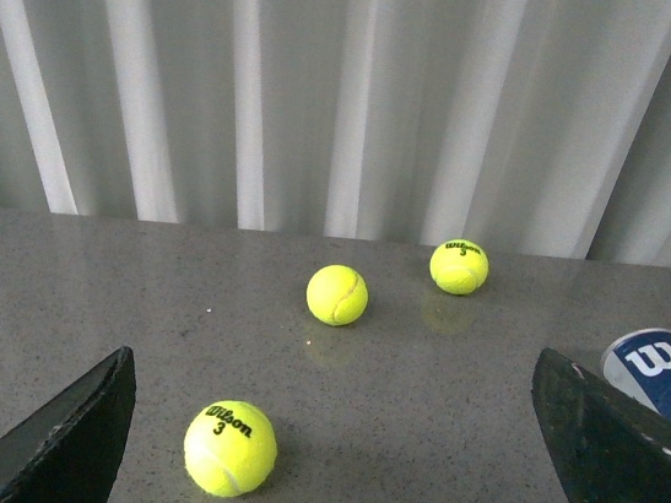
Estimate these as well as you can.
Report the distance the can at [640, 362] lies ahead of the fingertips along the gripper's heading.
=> ~21 centimetres
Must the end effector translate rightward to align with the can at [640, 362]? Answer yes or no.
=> Yes
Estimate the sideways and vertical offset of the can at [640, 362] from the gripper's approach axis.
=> Right: 27 centimetres, down: 18 centimetres
